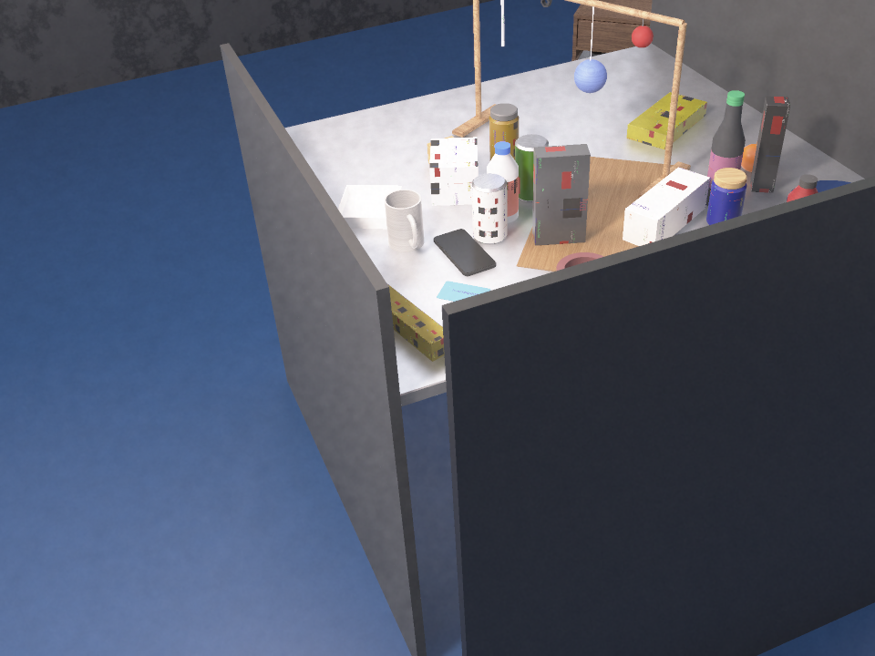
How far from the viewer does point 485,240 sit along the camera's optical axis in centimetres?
182.7

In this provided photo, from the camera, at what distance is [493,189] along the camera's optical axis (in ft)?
5.768

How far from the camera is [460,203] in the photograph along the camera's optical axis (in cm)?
194.7

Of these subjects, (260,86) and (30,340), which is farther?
(260,86)

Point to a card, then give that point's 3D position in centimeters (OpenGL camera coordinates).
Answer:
[459, 291], at (4.0, 6.6, -172.3)

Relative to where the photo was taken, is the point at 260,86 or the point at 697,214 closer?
the point at 697,214

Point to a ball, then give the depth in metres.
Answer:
(591, 76), 1.918 metres

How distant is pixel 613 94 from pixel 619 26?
1.023 m

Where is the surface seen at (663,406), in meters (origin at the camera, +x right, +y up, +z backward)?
(0.322, -0.112, -1.360)

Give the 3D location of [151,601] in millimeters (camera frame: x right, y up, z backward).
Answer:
(-645, -618, -2161)

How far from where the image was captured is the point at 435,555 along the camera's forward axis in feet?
7.288

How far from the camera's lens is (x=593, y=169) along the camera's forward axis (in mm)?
2030

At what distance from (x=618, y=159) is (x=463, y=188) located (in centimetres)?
36.9

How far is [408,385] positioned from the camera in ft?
5.037

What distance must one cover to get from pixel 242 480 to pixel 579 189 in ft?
3.946

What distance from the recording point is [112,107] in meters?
4.155

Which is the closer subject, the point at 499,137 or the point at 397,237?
the point at 397,237

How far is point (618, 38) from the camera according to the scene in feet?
10.604

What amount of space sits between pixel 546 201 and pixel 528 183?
0.537 feet
